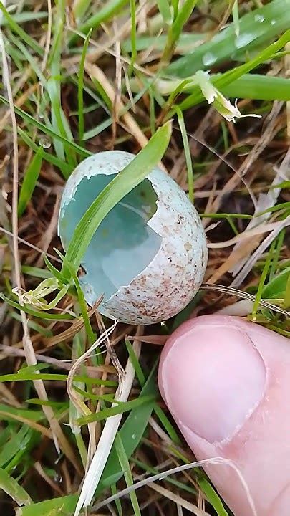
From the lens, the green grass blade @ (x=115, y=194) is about 14 cm away.
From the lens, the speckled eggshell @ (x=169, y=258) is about 14 cm away.
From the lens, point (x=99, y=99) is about 16 cm away.
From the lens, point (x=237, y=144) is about 16 cm away.
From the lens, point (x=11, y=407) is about 16 cm away.
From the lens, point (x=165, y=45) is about 16 cm away.
